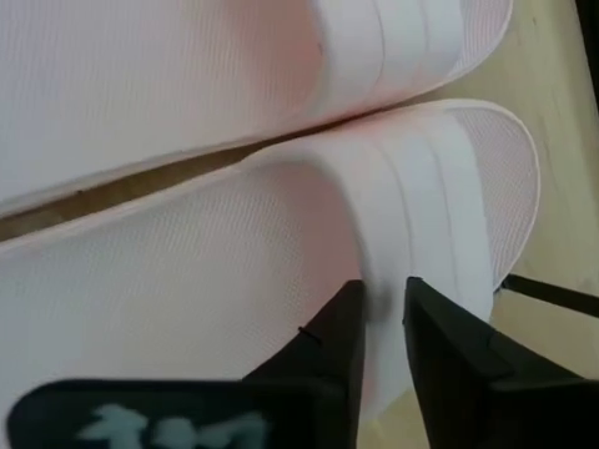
[request] Is the textured footbed @ (165, 288) leftward or rightward of the gripper?
[reply] Left
[request] please estimate depth for the textured footbed @ (165, 288)
[reply] 12 cm
